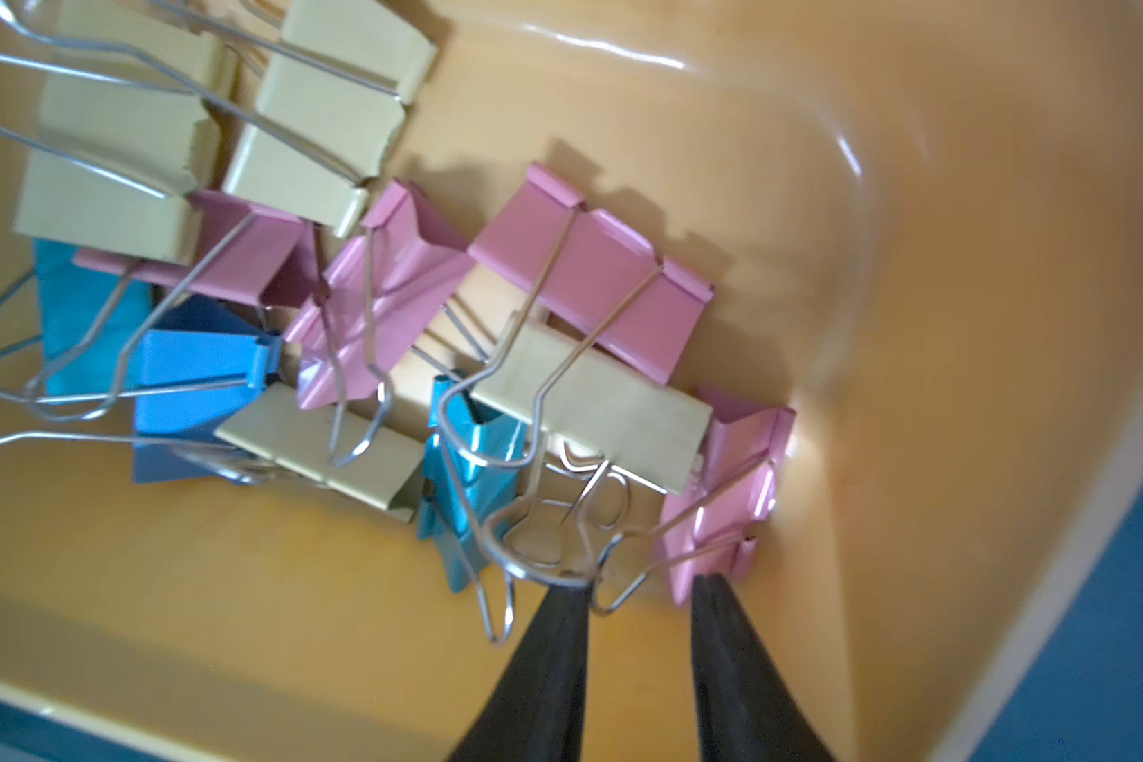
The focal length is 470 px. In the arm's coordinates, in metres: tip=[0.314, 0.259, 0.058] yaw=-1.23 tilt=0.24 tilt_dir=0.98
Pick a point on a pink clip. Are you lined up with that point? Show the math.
Pink clip: at (727, 477)
Going straight down, the gripper lands at: (652, 483)
Gap right in the image ≈ 0.020 m
Gap up in the image ≈ 0.011 m
Image right, in the arm's axes = (cos(yaw), sin(yaw)) = (cos(-1.23), sin(-1.23)) = (0.334, -0.942)
Image up, in the arm's axes = (-sin(yaw), cos(yaw)) = (0.942, 0.334)
Move = gap right × image right + gap up × image up = 0.020 × (0.334, -0.942) + 0.011 × (0.942, 0.334) = (0.017, -0.015) m
Goal = tip + move = (0.314, 0.259) + (0.017, -0.015) = (0.331, 0.244) m
Length of the move = √(0.017² + (-0.015)²) = 0.023 m
Lined up (within 0.02 m)? 0.023 ≥ 0.02, so no
